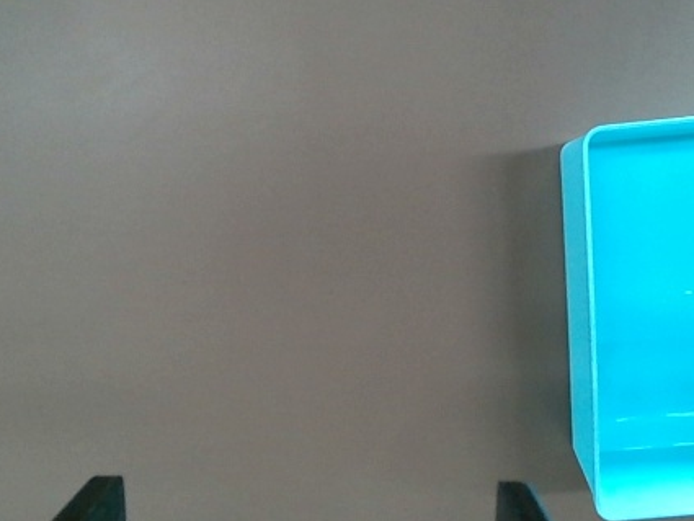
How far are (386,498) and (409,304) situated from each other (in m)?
0.198

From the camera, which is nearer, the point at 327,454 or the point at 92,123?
the point at 92,123

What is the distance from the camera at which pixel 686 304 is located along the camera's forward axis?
1.899ft

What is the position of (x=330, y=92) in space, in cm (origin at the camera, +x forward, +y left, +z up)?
(56.4, 1.4, 15.0)

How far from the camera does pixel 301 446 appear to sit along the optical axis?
61.8cm

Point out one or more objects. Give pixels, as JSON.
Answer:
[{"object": "empty bin", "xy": [580, 325]}]

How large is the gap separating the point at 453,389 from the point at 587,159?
0.257m

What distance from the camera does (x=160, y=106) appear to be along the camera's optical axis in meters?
0.574

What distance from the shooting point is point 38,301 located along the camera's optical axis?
23.95 inches

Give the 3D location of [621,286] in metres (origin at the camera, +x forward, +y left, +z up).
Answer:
(0.580, -0.254, -0.024)

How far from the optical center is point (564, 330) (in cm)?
58.7

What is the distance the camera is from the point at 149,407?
0.620m

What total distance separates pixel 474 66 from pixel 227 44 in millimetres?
219

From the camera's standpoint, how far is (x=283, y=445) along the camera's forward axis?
619mm

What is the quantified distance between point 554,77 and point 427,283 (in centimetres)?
21.5

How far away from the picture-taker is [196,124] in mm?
575

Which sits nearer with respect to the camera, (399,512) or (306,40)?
(306,40)
